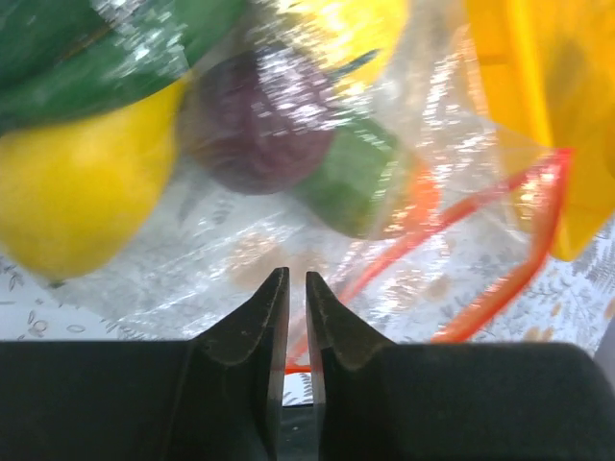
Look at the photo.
distance left right from fingers to the yellow fruit @ (82, 182)? No need to be exact.
The arm's lateral step to align the jaws with the yellow fruit @ (82, 182) is 3 inches left.
After going 1 inch forward, am I still short of the yellow fruit @ (82, 182)?
No
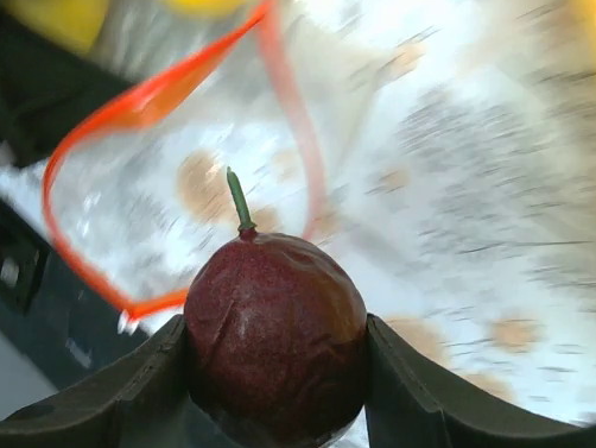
distance left right from fingers to the yellow fruit @ (65, 11)? No need to be exact.
The arm's lateral step to align the jaws with the yellow fruit @ (65, 11) is 5 inches left.
After going 5 inches forward, am I still short of the yellow fruit @ (65, 11)?
Yes
